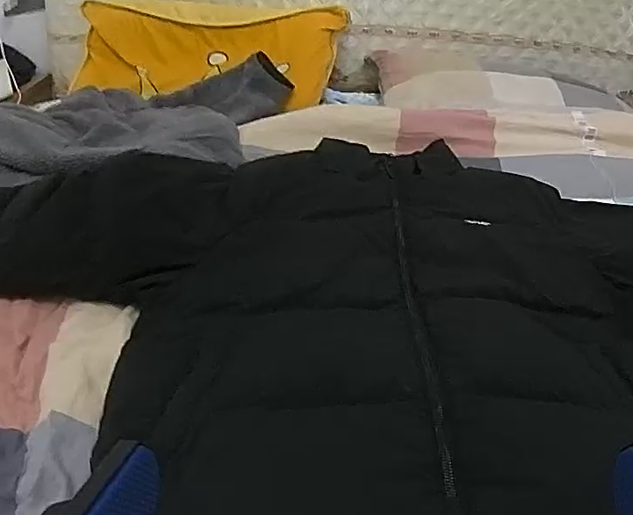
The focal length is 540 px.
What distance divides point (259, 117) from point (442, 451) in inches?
32.43

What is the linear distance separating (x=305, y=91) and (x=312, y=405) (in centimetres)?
85.1

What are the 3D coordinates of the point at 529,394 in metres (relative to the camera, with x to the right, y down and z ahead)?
(0.167, 0.107, 0.394)

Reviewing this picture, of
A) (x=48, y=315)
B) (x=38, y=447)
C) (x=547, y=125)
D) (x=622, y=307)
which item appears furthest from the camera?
(x=547, y=125)

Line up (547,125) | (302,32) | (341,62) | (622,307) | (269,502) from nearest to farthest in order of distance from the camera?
1. (269,502)
2. (622,307)
3. (547,125)
4. (302,32)
5. (341,62)

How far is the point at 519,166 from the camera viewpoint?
0.881m

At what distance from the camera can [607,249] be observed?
1.951 ft

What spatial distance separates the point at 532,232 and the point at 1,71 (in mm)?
1399

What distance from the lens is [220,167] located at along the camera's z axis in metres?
0.696

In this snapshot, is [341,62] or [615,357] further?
[341,62]

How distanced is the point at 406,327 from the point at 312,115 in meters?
0.557

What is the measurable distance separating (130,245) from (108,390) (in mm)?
178

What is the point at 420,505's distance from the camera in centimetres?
30.8

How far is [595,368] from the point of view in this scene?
443 mm

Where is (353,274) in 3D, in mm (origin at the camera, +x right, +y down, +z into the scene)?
(38, 18, 562)

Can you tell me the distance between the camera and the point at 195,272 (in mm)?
581

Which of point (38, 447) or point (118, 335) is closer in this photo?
point (38, 447)

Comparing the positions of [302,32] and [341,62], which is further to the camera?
[341,62]

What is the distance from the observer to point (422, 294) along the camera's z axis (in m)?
0.531

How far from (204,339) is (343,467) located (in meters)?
0.207

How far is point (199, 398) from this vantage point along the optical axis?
42.3cm

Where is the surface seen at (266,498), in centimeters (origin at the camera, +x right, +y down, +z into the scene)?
(-3.5, 15.2, 32.0)

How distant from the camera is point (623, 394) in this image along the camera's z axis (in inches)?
16.70
